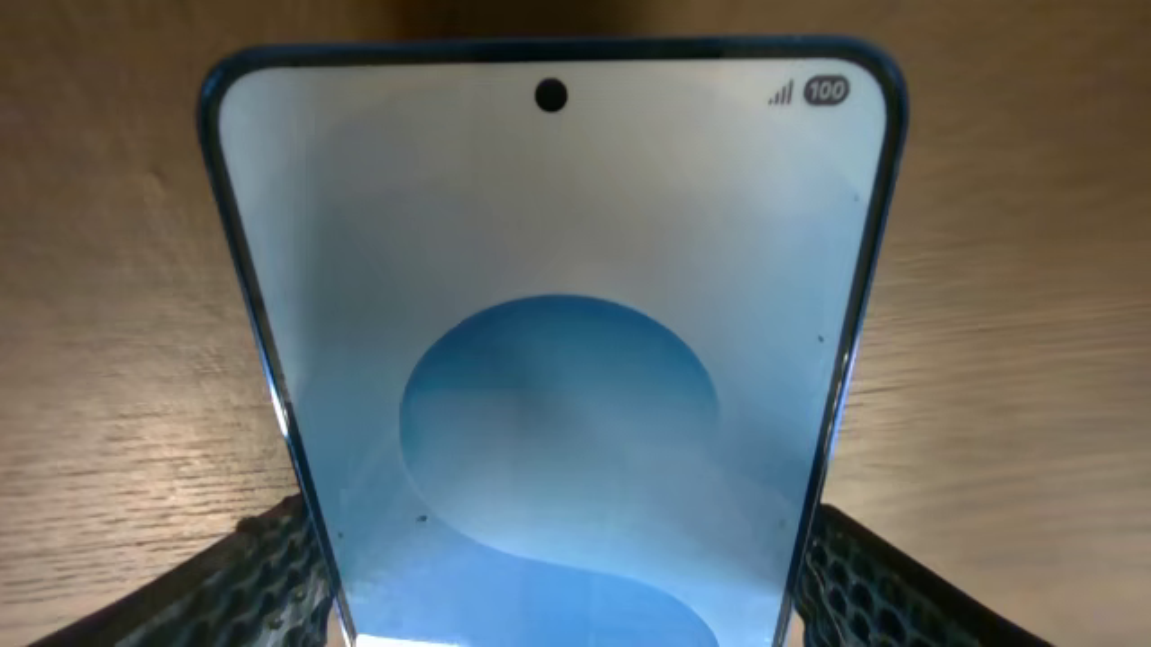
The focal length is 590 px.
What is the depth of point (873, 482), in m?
0.138
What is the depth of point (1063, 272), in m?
0.117
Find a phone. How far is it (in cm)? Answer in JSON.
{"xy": [553, 227], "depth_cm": 6.6}
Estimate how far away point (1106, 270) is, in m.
0.117
